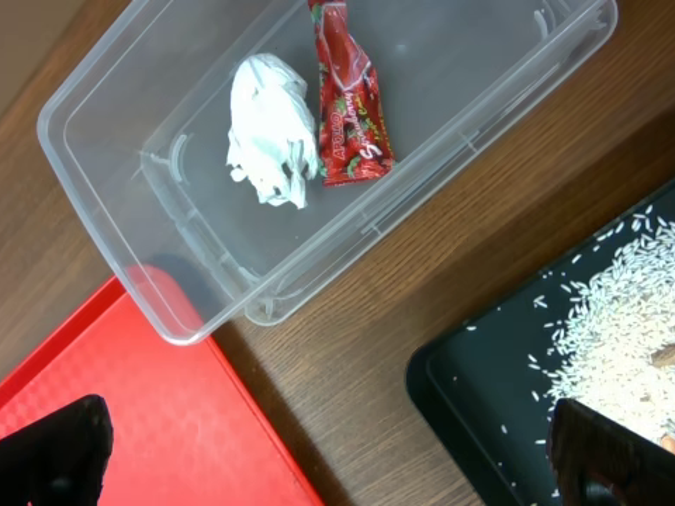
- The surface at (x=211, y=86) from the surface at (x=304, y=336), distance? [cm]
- Approximately 20.9 centimetres.
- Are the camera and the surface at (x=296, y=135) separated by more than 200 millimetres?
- Yes
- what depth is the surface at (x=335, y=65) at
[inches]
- Depth: 12.3 inches.
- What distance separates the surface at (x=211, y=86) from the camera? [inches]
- It's about 14.1 inches away.
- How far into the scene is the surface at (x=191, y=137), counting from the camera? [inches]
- 14.4 inches.
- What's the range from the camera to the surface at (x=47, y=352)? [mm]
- I'd estimate 401 millimetres.
